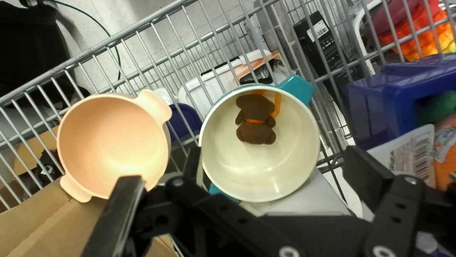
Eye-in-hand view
(1) Width of the bear plushie at (255, 133) please.
[1] 0.004 metres
[2] 0.044 metres
[3] 0.009 metres
[4] 0.020 metres
Solution: [2]
(2) depth from camera for the cardboard box at (46, 226)
[1] 0.502 metres
[2] 0.257 metres
[3] 0.979 metres
Solution: [2]
